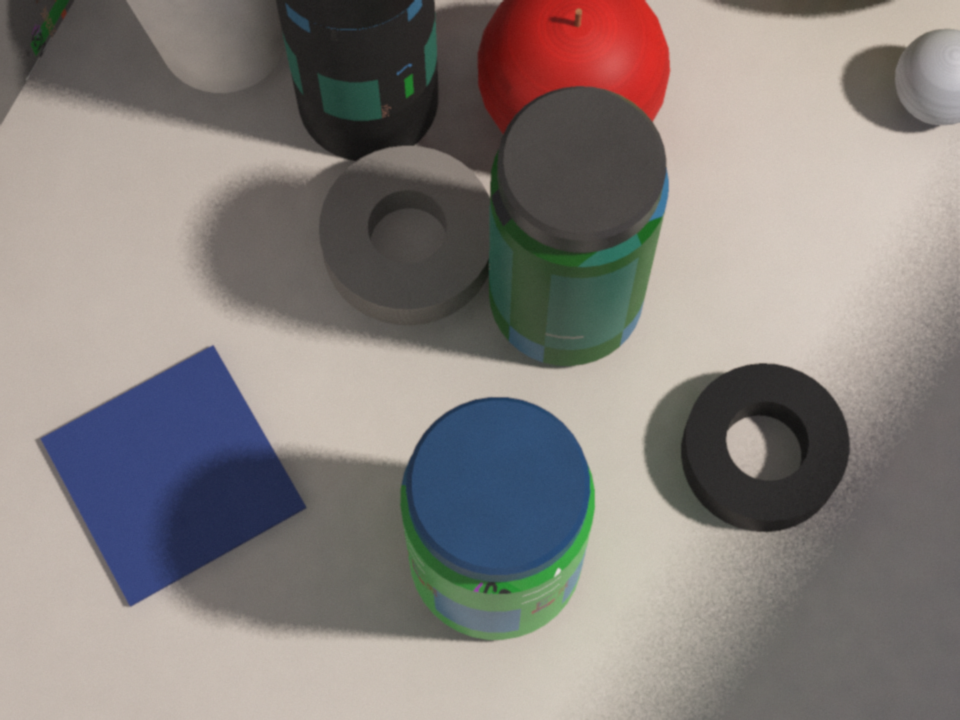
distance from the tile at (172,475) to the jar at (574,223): 8.2 inches
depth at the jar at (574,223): 25.4 inches
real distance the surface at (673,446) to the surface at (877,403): 3.3 inches
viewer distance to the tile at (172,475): 29.7 inches
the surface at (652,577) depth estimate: 29.3 inches
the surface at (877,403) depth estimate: 30.2 inches
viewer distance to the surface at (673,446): 29.9 inches
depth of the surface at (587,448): 29.9 inches
